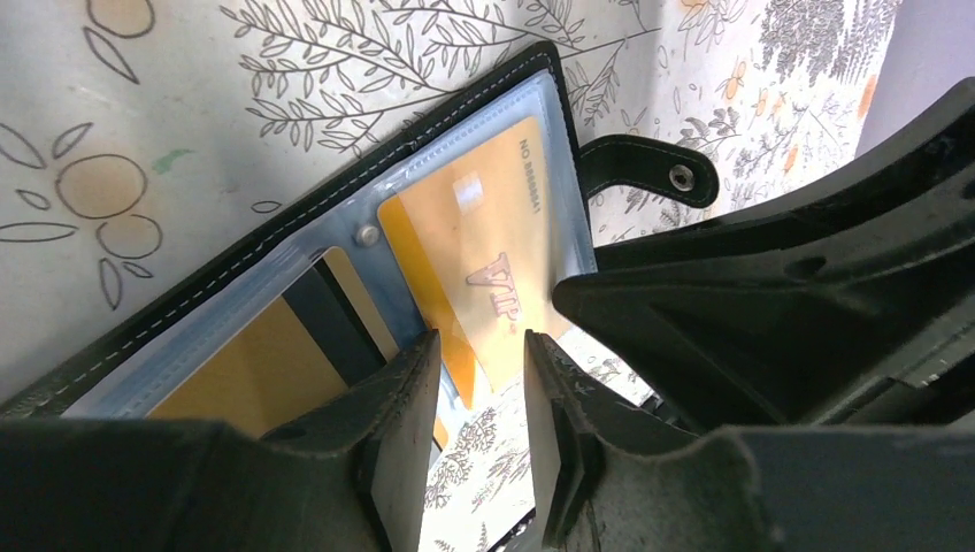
From the fingertips, how far forward (along the gripper axis) is the yellow-orange credit card @ [465, 223]?
The gripper's remaining advance to be level with the yellow-orange credit card @ [465, 223] is 2.1 centimetres.
how much left or right till im lined up with the yellow-orange credit card @ [465, 223]
The lateral offset of the yellow-orange credit card @ [465, 223] from the gripper fingertips is 0.5 centimetres left.
